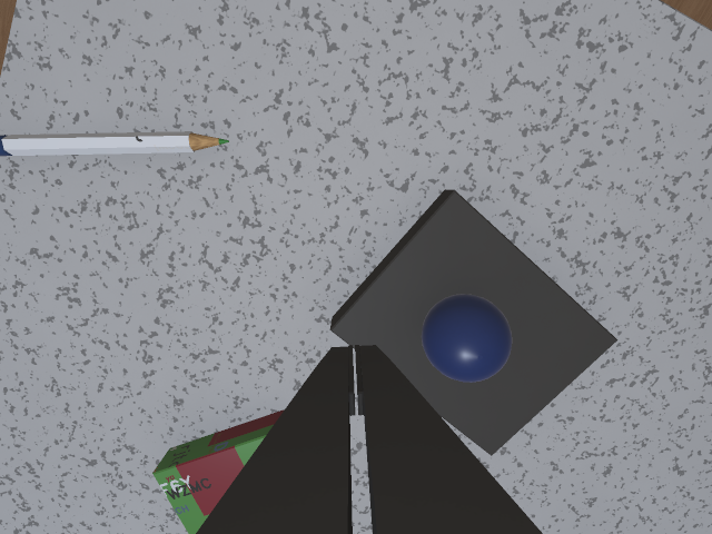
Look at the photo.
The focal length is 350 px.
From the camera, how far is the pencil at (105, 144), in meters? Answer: around 0.173 m
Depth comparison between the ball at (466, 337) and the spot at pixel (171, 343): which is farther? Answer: the spot at pixel (171, 343)
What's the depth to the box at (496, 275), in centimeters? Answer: around 17.7 cm
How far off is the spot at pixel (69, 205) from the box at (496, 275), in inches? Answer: around 8.9 in
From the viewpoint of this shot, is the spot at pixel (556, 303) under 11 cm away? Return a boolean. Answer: false
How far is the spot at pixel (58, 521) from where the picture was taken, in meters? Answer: around 0.235 m
